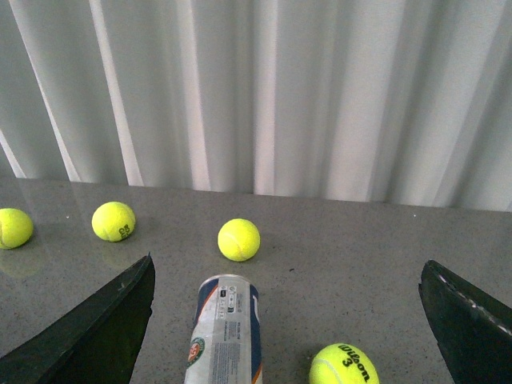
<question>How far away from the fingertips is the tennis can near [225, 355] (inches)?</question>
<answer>Close to 10 inches.</answer>
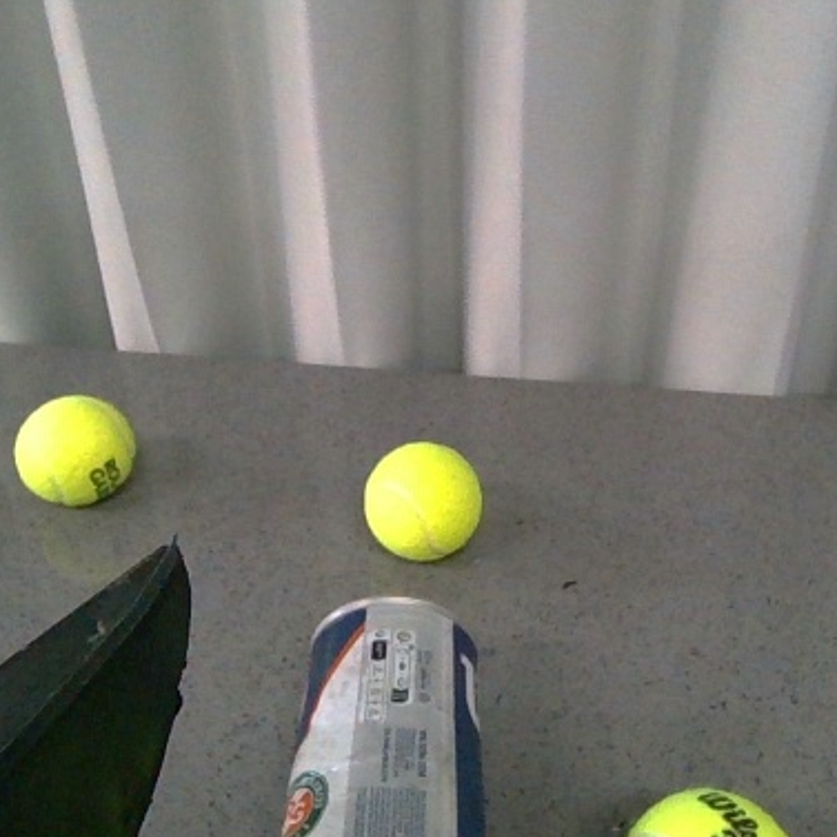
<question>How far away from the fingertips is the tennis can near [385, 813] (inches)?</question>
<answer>Close to 10 inches.</answer>
